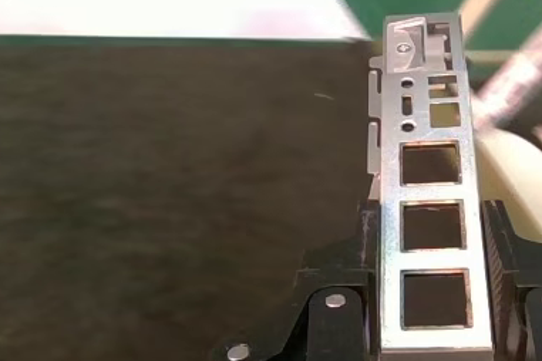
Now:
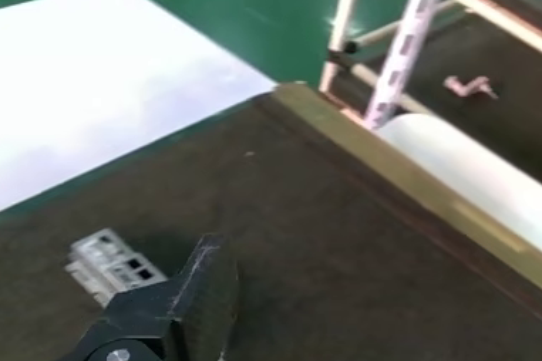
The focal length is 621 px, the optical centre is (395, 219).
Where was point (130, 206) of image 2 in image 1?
[155, 93]
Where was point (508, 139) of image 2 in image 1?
out of view
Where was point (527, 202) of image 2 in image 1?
out of view
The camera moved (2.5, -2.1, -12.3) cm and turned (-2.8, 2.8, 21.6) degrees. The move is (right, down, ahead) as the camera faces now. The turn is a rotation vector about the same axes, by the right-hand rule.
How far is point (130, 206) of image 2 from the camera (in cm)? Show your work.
In image 1: (155, 93)
Lens distortion: small
With the camera's turn undone = (155, 93) rotated by (2.8, -2.8, -21.6) degrees = (82, 165)
Parallax in x = 82 - 130 = -48 px
Pixels from centre = 82 - 395 = -313 px
Depth = (focal length * move right - pixels from centre * move ahead) / parallax = (621 * 2.5 - (-313) * (-12.3)) / (-48) = (1552.5 - 3849.9) / (-48) = -2297.4 / (-48) = 47.9 cm
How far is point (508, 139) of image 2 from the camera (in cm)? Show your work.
In image 1: out of view, so can't triangulate
Estimated depth ~ 141.5 cm
